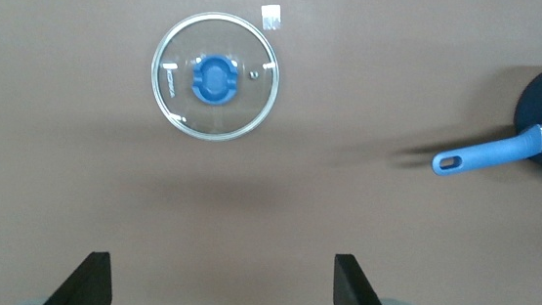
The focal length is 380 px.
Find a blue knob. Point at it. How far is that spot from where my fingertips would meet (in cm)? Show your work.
Where the fingertips would meet: at (224, 260), depth: about 16.4 cm
Blue knob: at (216, 74), depth: about 49.7 cm
Forward = object depth - fingertip depth = 49.7 - 16.4 = 33.3 cm
Right of the fingertips: about -3.1 cm
Down from the fingertips: about -11.8 cm
Total distance = sqrt(forward^2 + right^2 + down^2) = sqrt(33.3^2 + (-3.1)^2 + (-11.8)^2) = 35.5 cm
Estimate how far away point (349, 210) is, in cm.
56.1
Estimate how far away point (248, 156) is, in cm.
53.9
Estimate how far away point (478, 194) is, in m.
0.568
